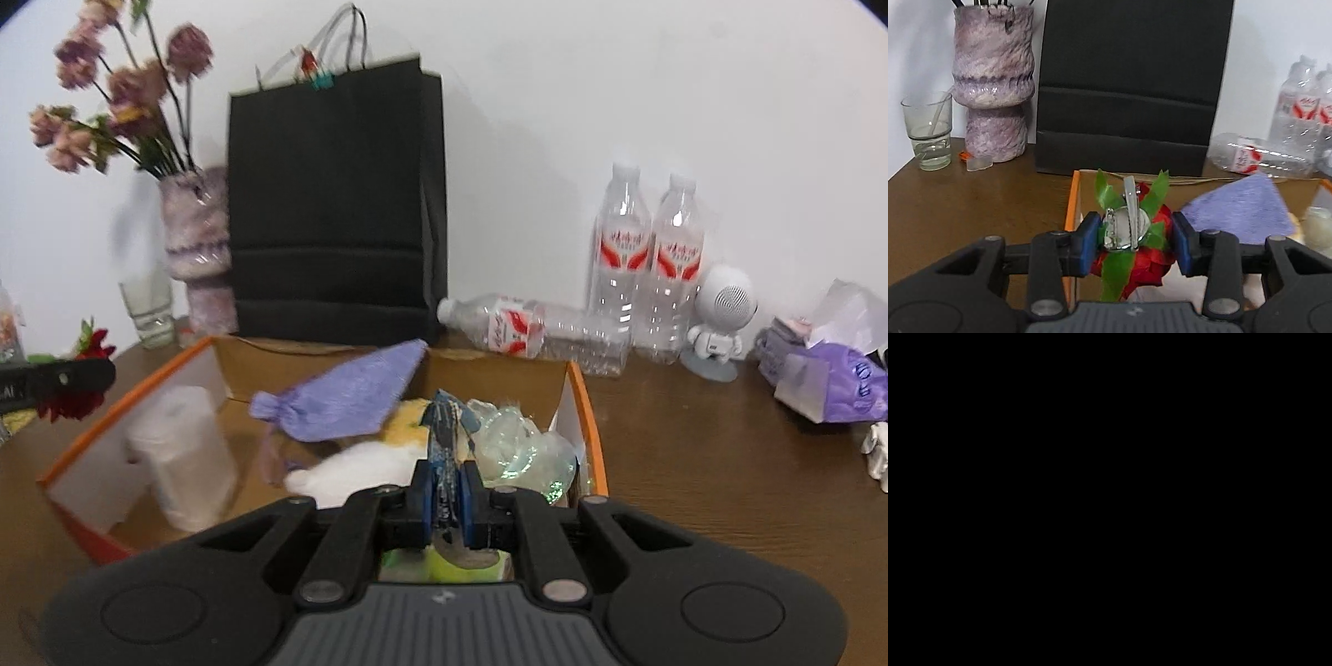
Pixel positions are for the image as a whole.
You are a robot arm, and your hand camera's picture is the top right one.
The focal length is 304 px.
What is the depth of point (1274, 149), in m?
0.502
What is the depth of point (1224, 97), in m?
0.551
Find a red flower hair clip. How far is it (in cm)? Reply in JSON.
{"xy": [1139, 238], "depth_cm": 13.1}
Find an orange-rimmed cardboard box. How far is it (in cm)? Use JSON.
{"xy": [1074, 199], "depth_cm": 26.3}
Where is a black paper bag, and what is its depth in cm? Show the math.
Location: (1134, 68)
Endpoints: (1041, 58), (1223, 79)
Apparent span = √((1223 − 1041)² + (79 − 58)²) = 183 px
True span ≈ 25.4 cm
Depth = focal length × true span / apparent span = 304 × 25.4 / 183 = 42.2 cm
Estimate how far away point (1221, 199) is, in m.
0.312
